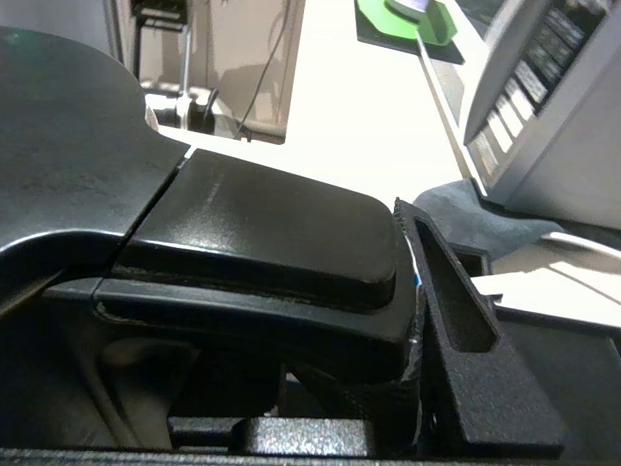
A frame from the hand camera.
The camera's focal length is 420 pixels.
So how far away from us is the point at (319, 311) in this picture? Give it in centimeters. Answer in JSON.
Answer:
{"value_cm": 7.1}
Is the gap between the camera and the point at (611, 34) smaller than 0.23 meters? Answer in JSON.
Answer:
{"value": false}
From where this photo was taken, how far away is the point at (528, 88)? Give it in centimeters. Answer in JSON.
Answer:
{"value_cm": 41.3}
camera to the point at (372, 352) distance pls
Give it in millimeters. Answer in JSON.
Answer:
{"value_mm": 72}
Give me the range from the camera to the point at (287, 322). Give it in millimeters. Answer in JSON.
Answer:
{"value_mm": 68}
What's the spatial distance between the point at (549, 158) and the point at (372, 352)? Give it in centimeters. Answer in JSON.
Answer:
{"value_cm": 42.6}
